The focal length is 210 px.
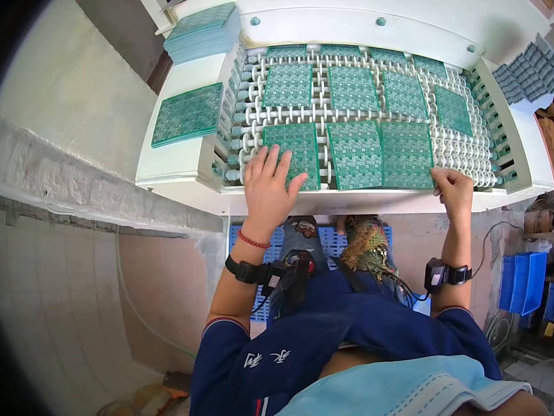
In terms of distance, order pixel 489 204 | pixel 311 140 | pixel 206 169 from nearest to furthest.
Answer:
1. pixel 206 169
2. pixel 311 140
3. pixel 489 204

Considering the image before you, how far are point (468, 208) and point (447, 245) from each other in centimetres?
8.2

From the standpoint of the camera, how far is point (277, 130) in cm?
40.6

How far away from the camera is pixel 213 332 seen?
30.7 centimetres

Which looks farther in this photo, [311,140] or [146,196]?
[146,196]

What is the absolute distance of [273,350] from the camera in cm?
23.1

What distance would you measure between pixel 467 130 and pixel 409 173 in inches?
10.07

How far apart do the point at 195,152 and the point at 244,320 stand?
311mm

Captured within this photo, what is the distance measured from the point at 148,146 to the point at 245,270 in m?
0.293

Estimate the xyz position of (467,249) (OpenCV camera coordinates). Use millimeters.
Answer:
(335, 76, 261)

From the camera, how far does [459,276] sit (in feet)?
0.877

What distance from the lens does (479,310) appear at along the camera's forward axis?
3.138 ft

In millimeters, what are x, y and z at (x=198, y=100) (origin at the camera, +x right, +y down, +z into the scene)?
(-145, -189, 331)

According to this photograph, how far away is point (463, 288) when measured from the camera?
0.878 feet

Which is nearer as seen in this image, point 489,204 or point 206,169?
point 206,169

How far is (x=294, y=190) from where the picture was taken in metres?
0.361

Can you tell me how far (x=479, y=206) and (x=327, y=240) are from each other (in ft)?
2.872

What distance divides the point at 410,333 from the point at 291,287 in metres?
0.298

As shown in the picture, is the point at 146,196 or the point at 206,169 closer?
the point at 206,169

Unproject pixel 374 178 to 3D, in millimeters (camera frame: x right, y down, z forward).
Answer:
(177, -55, 361)

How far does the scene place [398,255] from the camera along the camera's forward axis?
3.293 feet

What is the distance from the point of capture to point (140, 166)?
0.340 m

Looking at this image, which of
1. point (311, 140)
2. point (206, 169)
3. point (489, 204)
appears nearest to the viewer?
point (206, 169)
